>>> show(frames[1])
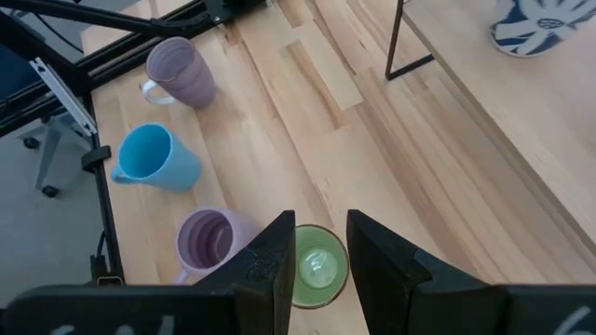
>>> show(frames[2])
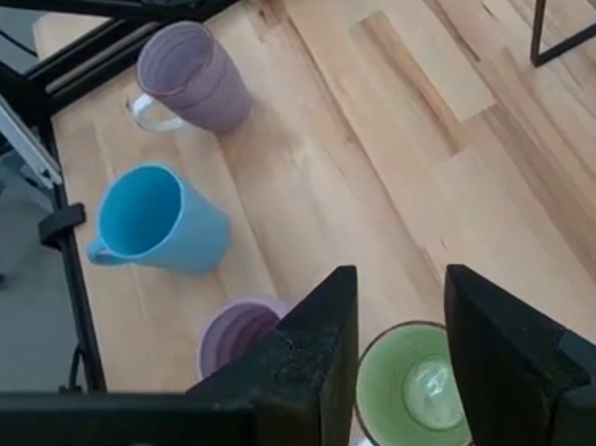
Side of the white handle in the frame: left.
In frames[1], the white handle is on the left.
